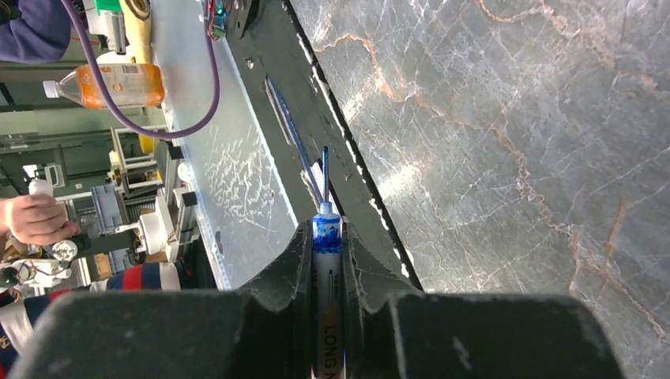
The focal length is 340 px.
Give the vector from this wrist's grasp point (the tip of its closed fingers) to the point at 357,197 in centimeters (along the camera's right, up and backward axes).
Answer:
(1.9, 1.2, -9.9)

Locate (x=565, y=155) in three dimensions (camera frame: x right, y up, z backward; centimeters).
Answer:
(9.0, 1.4, -13.2)

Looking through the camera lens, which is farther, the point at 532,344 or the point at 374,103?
the point at 374,103

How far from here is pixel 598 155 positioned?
123 millimetres

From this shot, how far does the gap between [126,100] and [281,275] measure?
0.725 meters

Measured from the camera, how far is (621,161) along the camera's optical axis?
0.118 metres

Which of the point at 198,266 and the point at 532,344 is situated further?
the point at 198,266

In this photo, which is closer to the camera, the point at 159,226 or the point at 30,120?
the point at 159,226

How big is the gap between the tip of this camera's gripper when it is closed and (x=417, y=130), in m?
0.081

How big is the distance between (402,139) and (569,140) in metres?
0.087

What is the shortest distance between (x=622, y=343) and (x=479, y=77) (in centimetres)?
12.1

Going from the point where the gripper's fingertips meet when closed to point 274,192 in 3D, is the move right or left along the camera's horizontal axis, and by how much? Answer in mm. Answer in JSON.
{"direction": "left", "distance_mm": 60}

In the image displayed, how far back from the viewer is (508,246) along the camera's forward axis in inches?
6.27

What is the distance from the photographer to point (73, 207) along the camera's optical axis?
9.617 ft

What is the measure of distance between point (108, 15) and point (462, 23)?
98.4cm

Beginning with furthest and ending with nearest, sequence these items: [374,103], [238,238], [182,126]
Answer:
[182,126] > [238,238] > [374,103]

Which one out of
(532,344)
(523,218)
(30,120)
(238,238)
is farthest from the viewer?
(30,120)

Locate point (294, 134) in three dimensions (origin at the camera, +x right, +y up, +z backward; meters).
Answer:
(-0.034, 0.049, -0.301)

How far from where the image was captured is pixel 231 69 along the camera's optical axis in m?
0.392

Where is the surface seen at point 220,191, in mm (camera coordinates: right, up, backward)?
(-175, -1, -532)

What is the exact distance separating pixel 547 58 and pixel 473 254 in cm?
9.6

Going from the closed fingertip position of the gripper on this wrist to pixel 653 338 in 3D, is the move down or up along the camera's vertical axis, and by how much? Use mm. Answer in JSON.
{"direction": "down", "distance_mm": 36}

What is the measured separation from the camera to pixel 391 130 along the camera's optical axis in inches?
8.12

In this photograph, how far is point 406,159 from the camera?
20.1 centimetres

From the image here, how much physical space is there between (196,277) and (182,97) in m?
0.532

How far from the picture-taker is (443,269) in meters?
0.195

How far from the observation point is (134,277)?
86.9 cm
